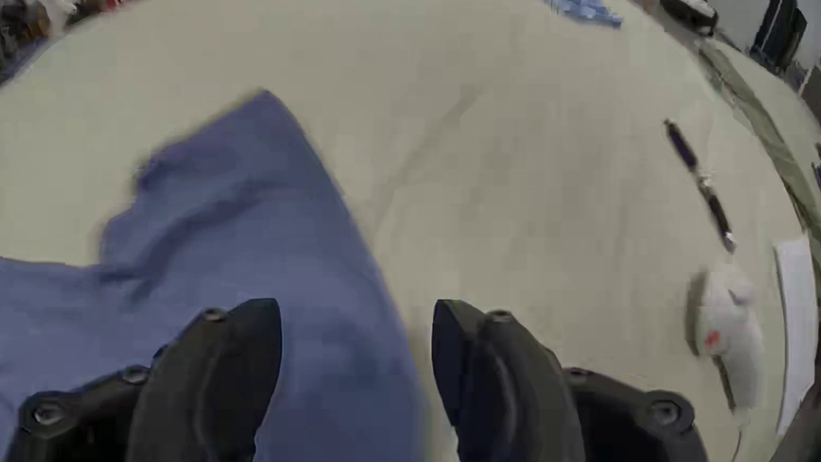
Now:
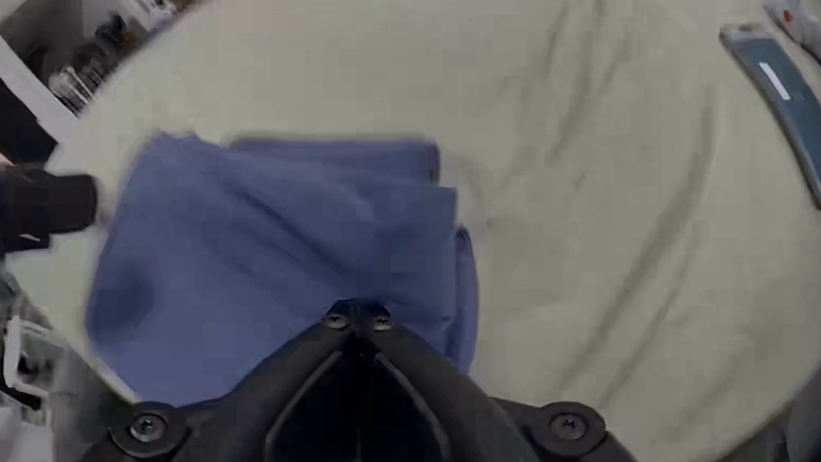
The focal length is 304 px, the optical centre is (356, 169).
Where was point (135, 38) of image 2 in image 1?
[36, 28]
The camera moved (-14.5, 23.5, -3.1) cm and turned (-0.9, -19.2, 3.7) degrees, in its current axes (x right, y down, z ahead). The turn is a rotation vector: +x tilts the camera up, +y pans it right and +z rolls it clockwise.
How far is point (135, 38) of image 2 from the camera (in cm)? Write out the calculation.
In image 1: (36, 28)
Lens distortion: too large to triangulate
Estimated depth ≈ 376.3 cm
